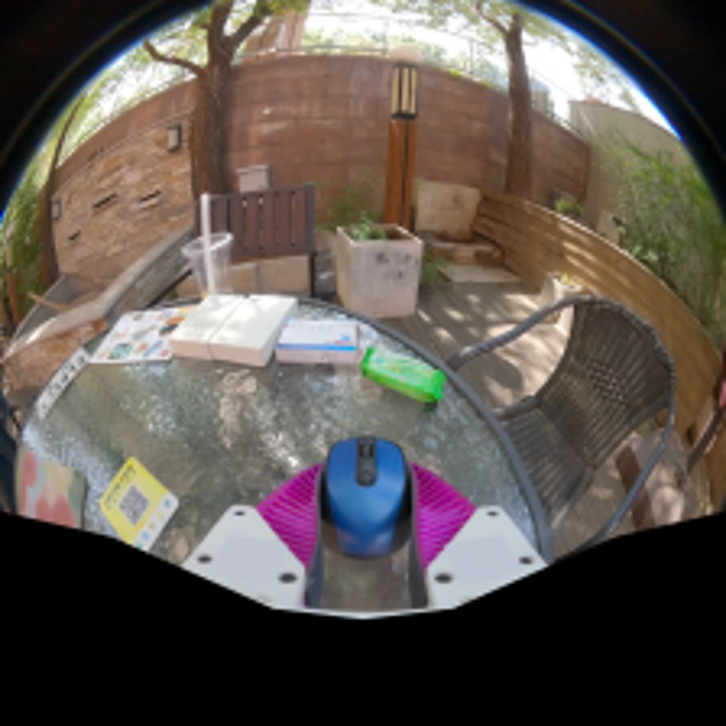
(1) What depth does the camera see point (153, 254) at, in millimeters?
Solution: It's roughly 1640 millimeters from the lens.
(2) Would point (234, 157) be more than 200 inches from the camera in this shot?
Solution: nope
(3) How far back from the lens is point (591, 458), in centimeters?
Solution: The depth is 55.7 centimeters.
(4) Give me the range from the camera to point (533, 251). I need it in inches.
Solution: Approximately 87.6 inches.
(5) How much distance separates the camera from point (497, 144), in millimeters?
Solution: Its depth is about 2494 millimeters.
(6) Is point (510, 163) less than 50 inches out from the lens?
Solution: nope
